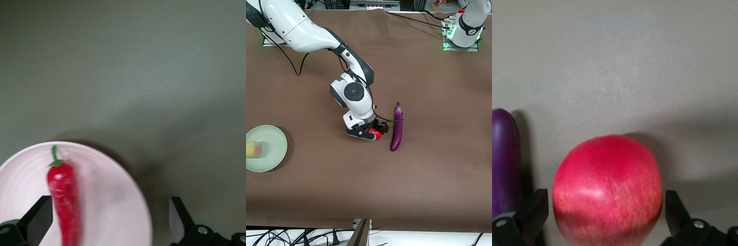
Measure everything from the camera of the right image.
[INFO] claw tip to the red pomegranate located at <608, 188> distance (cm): 6.1
